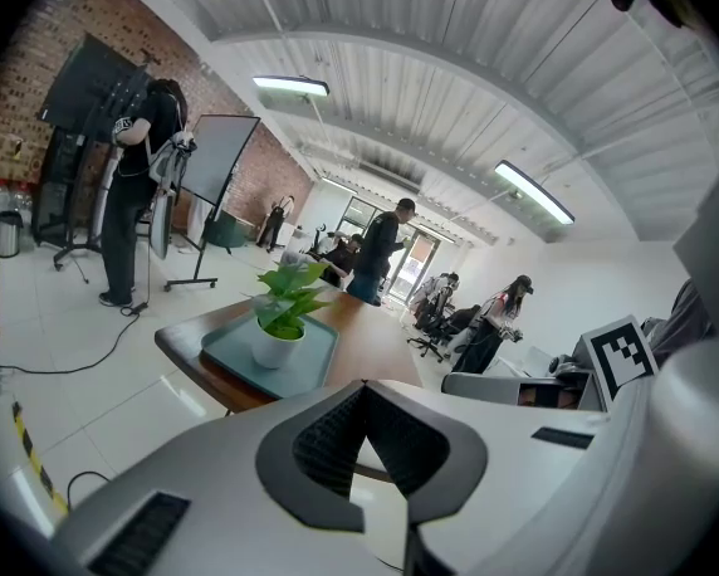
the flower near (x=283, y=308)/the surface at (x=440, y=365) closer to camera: The flower near (x=283, y=308)
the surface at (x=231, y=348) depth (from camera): 0.34 m
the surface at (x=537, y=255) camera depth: 2.81 m
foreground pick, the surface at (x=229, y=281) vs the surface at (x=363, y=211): The surface at (x=229, y=281)
